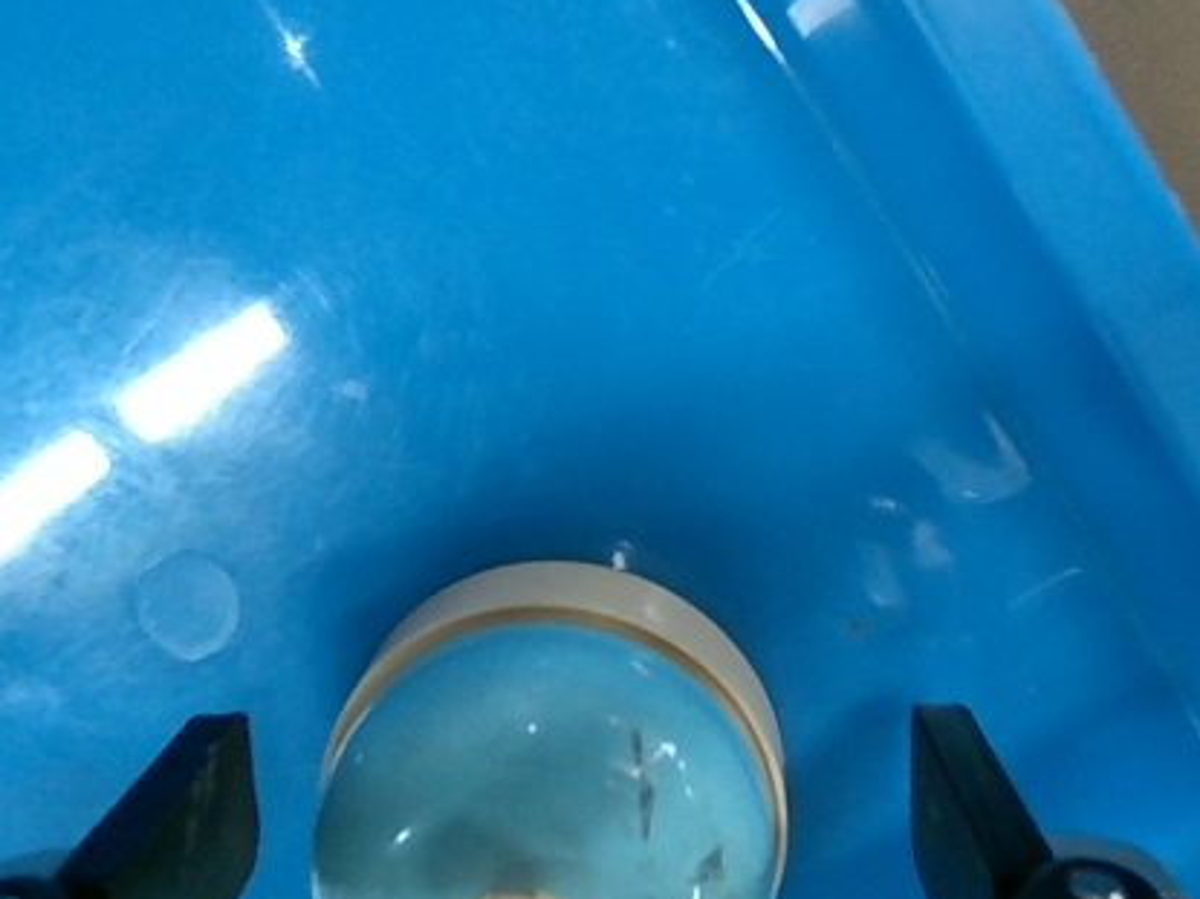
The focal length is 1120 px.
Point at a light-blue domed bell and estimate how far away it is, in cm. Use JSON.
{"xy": [550, 828], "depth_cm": 12.7}
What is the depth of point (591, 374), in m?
0.156
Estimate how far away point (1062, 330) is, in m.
0.131
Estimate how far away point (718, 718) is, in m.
0.142
